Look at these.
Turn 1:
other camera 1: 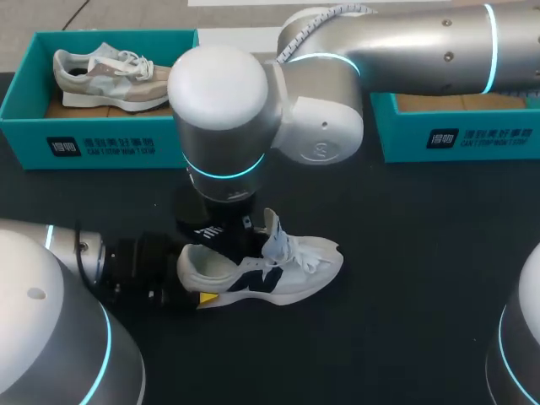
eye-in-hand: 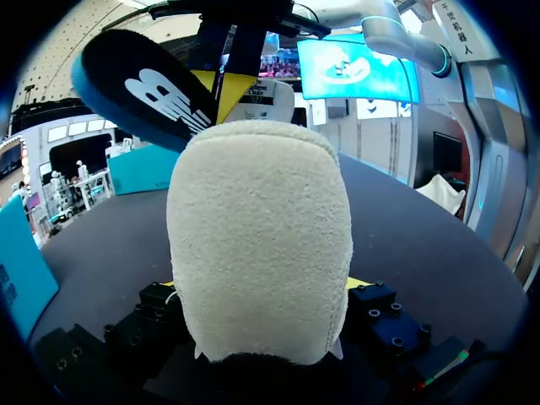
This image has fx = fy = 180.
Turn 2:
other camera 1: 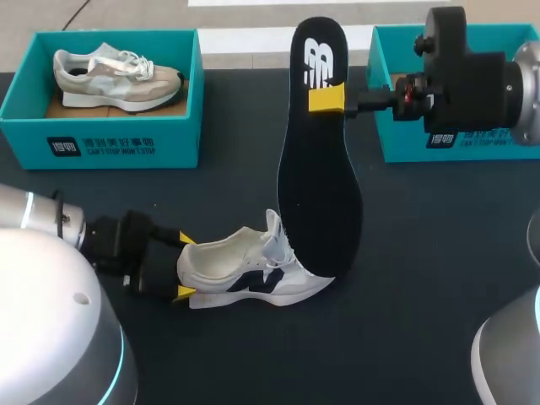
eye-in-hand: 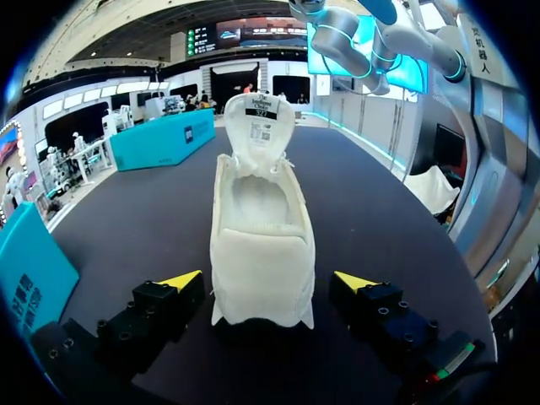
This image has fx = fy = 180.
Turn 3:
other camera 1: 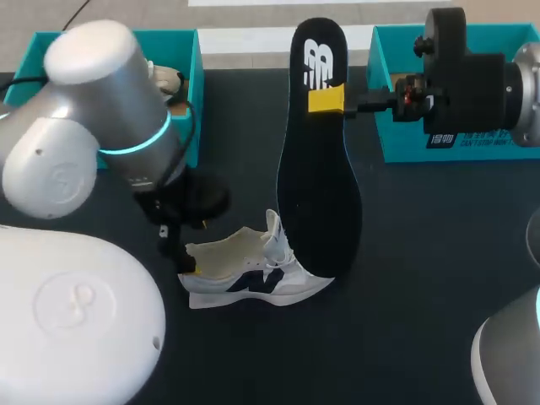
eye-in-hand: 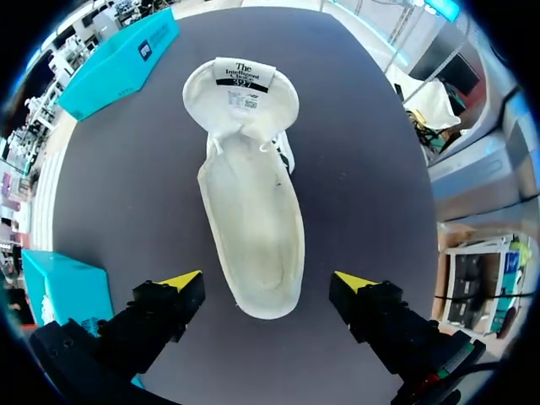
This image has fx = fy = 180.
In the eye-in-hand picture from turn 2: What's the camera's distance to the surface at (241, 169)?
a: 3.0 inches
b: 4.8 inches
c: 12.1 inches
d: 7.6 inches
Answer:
d
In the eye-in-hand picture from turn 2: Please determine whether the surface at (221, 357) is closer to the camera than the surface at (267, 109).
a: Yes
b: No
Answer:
a
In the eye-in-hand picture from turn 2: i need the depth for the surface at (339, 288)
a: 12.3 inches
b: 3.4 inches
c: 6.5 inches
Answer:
b
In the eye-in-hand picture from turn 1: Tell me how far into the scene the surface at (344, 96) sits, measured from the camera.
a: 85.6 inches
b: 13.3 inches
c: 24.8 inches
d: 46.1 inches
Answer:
d
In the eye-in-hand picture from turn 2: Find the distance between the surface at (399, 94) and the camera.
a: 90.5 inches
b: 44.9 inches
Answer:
a
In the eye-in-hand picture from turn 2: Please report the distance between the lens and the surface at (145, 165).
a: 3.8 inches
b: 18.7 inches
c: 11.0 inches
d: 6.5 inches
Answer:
b
